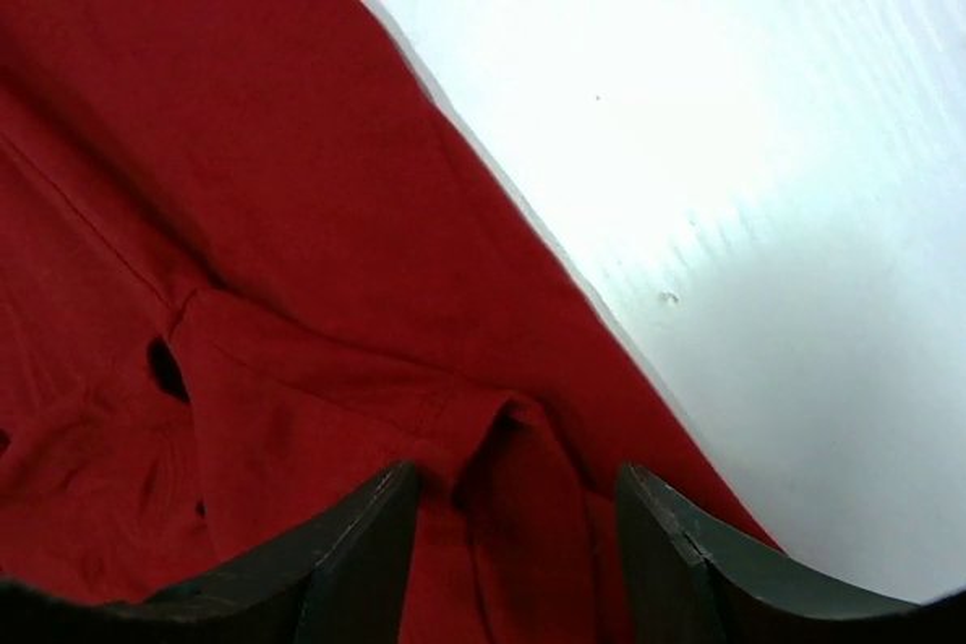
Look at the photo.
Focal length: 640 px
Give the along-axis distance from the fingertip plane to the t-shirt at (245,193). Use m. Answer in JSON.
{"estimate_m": 0.078}

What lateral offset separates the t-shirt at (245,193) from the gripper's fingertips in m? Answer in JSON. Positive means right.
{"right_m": -0.077}

